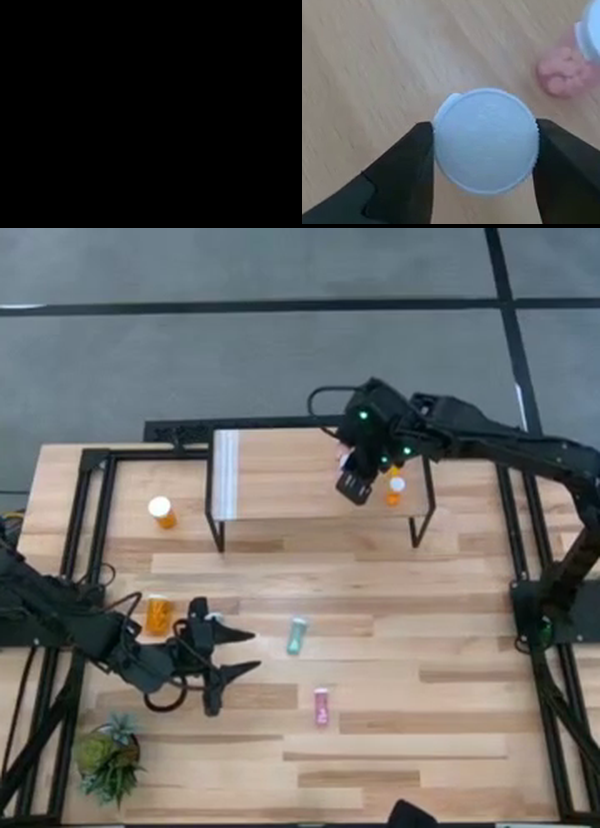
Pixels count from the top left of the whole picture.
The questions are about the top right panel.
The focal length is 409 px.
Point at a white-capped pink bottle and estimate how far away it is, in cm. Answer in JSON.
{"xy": [486, 140], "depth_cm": 10.1}
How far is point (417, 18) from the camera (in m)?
0.18
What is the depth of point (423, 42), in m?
0.17
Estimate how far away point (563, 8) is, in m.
0.18
